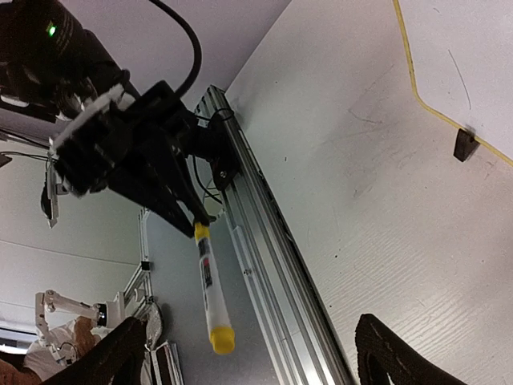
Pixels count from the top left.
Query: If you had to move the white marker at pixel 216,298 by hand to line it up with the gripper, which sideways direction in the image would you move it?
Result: Right.
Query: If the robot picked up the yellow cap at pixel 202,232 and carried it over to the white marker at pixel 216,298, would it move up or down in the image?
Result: Down.
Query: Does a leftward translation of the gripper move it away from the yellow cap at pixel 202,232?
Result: No.
